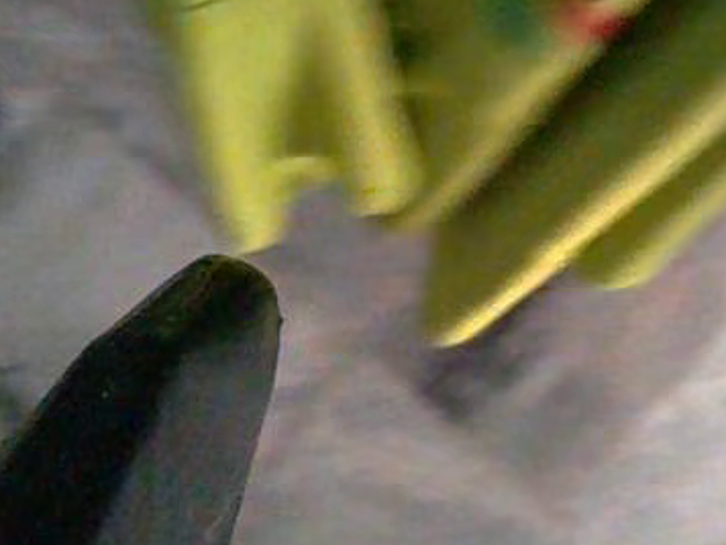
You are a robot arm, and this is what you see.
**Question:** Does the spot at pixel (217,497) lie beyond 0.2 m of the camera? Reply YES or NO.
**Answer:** NO

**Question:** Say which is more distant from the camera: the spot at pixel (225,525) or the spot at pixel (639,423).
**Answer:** That's the spot at pixel (639,423).

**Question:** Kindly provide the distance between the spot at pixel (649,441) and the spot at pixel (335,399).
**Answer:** I get 0.283 m.

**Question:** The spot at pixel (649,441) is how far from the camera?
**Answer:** 0.718 m or so.

